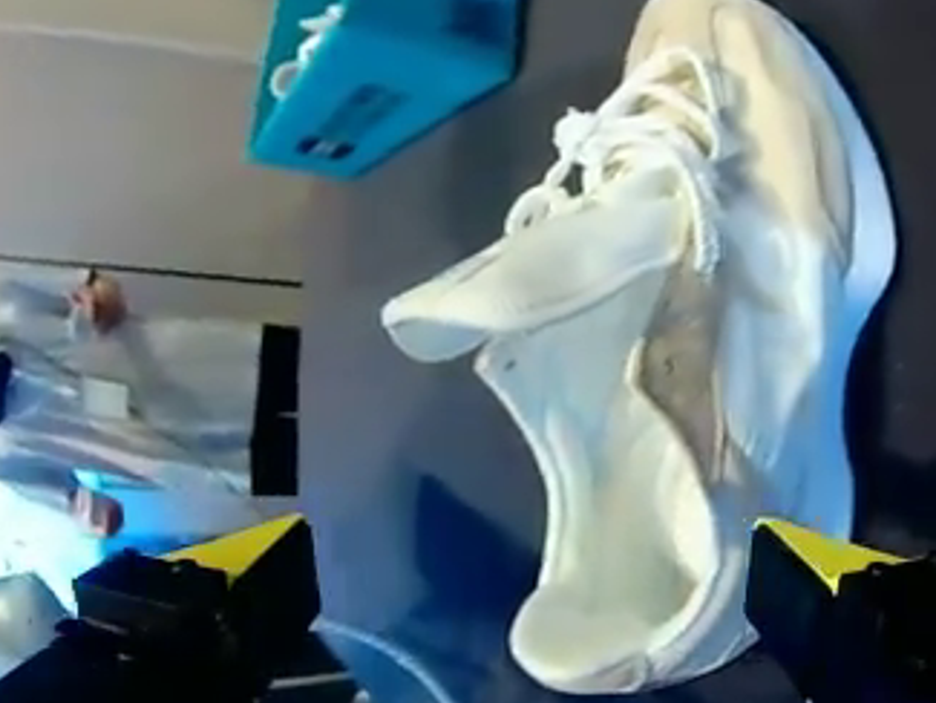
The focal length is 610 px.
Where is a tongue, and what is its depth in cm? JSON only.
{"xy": [591, 249], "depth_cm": 15.8}
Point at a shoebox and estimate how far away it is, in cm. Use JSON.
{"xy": [393, 30], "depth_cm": 37.3}
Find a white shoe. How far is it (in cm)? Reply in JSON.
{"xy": [660, 318], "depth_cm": 16.0}
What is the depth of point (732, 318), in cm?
17.1
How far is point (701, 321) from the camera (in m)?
0.164
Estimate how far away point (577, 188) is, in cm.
29.5
